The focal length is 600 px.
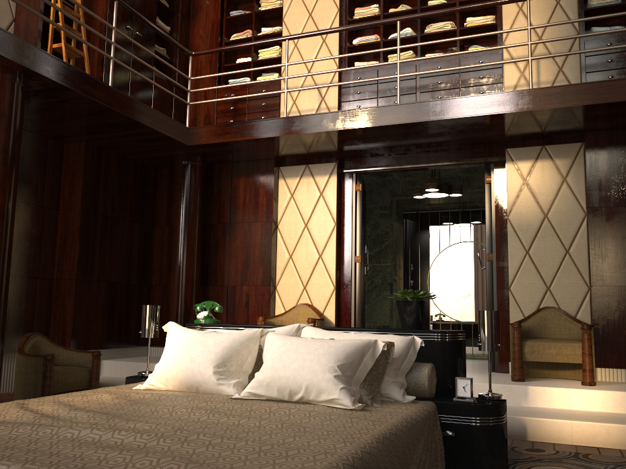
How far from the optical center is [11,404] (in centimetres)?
209

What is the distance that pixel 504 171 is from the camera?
16.9 ft

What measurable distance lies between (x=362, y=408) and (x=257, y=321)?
3414 millimetres

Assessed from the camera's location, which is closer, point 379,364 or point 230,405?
point 230,405

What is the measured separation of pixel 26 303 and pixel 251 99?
287 cm

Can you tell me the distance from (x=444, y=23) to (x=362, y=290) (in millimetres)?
2602

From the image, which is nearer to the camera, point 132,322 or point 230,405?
point 230,405

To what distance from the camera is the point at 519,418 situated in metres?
3.63

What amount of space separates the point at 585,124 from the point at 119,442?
13.7 ft

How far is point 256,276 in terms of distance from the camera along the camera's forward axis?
5633 millimetres

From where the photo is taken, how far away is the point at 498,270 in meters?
5.07

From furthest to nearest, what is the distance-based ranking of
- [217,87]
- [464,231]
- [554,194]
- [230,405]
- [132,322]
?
[464,231], [132,322], [217,87], [554,194], [230,405]

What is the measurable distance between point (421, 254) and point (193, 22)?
3.69 meters

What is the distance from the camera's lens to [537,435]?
11.8 feet

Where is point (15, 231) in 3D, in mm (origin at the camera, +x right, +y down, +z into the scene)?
(-2407, -22, 4806)

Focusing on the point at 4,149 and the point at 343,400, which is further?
the point at 4,149

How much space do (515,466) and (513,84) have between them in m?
3.31

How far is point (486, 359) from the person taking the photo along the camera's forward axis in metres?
6.45

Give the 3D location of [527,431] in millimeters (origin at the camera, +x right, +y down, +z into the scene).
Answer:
(1287, 1186, 3606)

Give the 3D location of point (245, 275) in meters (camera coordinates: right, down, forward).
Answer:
(-0.64, 0.39, 5.67)

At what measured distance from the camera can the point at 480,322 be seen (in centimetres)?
269

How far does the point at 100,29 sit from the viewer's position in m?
5.29

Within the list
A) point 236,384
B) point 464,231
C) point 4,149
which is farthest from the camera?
point 464,231
